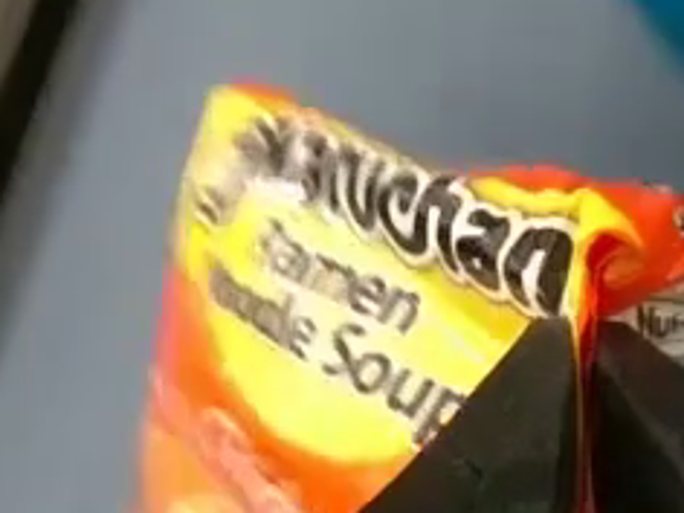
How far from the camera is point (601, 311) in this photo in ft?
0.347

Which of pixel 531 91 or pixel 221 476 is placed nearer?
pixel 221 476

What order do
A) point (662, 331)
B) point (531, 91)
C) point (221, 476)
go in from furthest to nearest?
point (531, 91) → point (221, 476) → point (662, 331)

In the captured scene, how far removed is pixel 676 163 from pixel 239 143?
3.44 inches

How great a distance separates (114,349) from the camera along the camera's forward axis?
24.6 centimetres

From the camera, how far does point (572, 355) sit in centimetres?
9.4

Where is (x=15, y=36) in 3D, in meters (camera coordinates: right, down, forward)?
(-0.089, -0.061, 0.274)

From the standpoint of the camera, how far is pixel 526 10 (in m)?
0.208

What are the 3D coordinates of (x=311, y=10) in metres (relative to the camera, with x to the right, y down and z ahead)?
(-0.007, -0.063, 0.240)

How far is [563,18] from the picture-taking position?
20.3 cm

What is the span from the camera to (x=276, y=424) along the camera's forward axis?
149mm

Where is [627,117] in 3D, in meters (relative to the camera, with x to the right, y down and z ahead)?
(0.060, -0.029, 0.190)

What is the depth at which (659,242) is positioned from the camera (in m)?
0.106

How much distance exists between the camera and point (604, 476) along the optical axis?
0.088m

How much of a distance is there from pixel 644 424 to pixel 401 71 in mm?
157

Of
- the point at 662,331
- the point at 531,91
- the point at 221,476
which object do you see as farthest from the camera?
the point at 531,91

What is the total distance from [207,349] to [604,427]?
8.7cm

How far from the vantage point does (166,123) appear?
0.836 feet

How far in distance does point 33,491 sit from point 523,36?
0.163 meters

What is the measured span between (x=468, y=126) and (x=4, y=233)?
0.139 m

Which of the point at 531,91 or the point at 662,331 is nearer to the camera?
the point at 662,331

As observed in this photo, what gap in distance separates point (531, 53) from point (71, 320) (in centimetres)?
13.6
